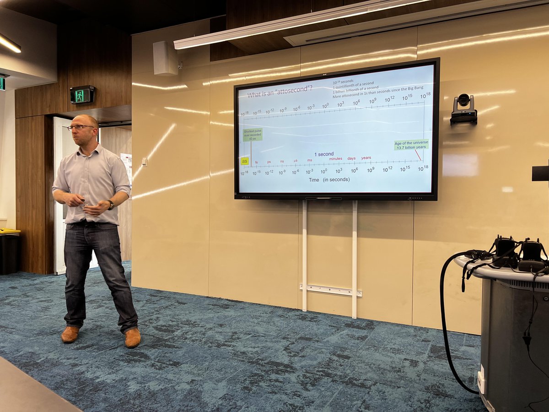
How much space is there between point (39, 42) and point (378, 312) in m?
5.10

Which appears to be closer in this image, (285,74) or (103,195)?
(103,195)

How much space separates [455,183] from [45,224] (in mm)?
5019

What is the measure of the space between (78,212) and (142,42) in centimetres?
255

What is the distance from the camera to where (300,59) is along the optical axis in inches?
140

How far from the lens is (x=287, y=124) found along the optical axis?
341 centimetres

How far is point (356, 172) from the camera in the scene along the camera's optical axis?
3.16 m

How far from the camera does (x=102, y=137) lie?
580 cm

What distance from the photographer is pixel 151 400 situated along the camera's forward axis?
1950 mm

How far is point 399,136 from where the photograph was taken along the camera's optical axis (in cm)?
300

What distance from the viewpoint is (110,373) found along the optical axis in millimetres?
2234

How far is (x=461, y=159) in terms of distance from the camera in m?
2.96

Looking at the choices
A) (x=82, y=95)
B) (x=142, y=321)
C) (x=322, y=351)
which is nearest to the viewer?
(x=322, y=351)

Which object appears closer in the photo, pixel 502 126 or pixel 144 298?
pixel 502 126

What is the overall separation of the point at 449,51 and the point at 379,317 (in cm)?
224

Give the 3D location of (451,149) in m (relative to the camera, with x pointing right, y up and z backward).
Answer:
(1.38, 0.44, -2.98)

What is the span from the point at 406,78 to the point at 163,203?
9.25 ft

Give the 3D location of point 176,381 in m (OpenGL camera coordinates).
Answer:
(-0.55, -0.98, -2.15)

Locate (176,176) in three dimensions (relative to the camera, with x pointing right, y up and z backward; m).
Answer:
(-1.08, 0.32, -4.23)

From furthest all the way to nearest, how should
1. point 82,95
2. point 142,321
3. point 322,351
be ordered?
point 82,95 → point 142,321 → point 322,351

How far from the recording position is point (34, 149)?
5238 mm

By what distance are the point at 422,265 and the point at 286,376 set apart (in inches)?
60.5
